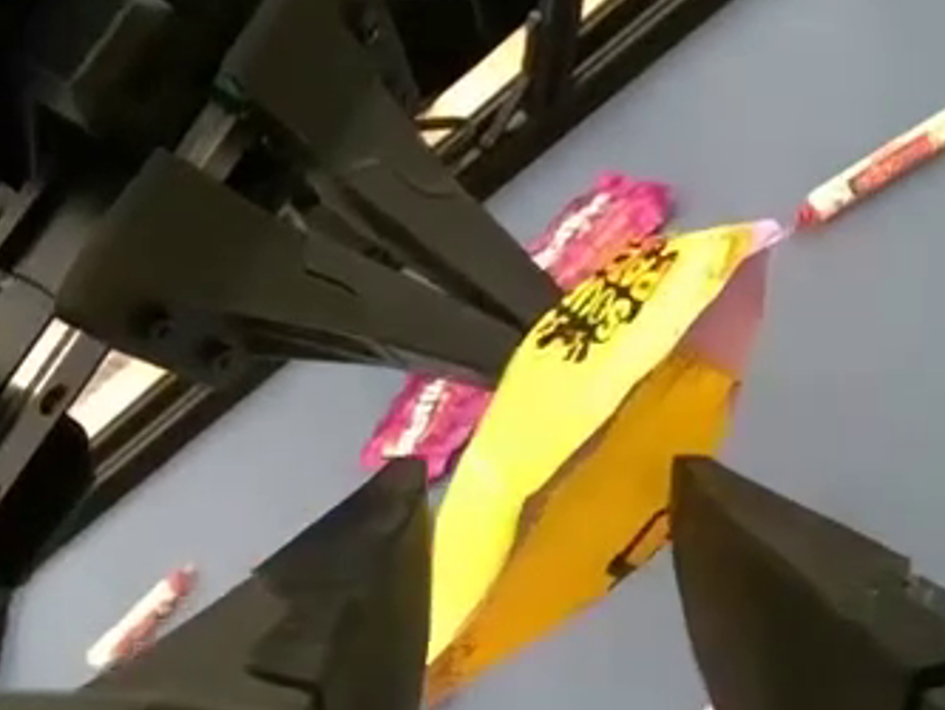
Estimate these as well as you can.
[request] In the camera's view, which way would the yellow packet at pixel [608, 404] need to slide to line up with the magenta packet at pixel [427, 424]: right or left?
[reply] left
[request] If the magenta packet at pixel [427, 424] had been mistakenly moved to exactly where the yellow packet at pixel [608, 404] is, which way would it need to go back in the image, right or left?
[reply] left
